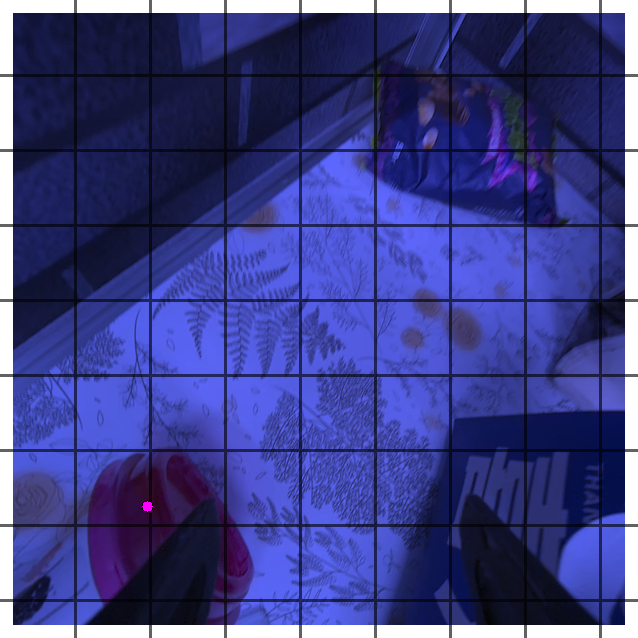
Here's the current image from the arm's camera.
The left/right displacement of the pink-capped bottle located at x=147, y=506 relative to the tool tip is 80 millimeters left.
